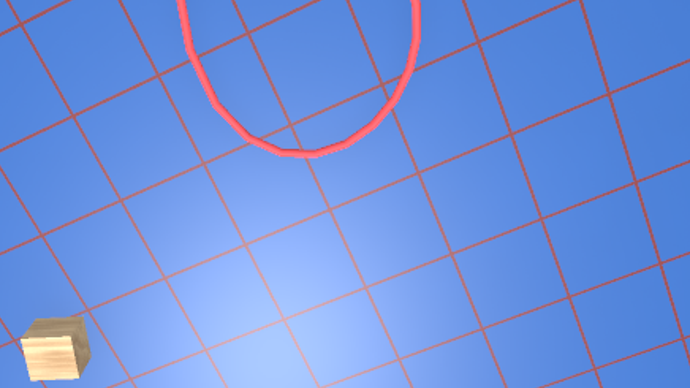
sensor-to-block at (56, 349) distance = 27.4 cm
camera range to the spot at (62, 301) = 28.6 cm
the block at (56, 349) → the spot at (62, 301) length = 2.1 cm
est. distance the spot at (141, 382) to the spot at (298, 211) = 10.3 cm
